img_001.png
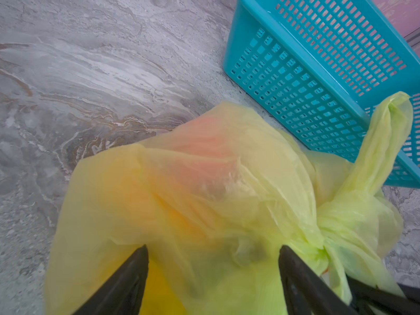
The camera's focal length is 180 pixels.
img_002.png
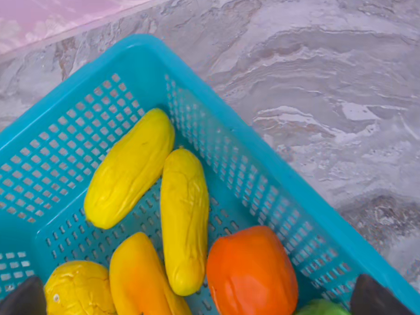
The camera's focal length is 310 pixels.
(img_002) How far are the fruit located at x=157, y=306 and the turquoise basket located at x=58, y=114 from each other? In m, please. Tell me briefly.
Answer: Somewhere around 0.181 m.
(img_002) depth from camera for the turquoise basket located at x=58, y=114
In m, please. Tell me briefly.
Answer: Maybe 0.283 m.
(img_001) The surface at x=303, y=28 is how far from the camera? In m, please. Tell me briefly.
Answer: Around 0.331 m.
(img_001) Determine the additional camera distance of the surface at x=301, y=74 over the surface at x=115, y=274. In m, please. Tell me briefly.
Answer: Depth difference is 0.105 m.
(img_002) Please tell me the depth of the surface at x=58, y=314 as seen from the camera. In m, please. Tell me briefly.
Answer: Around 0.259 m.
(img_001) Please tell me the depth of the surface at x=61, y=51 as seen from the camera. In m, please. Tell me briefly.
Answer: I'd say 0.182 m.
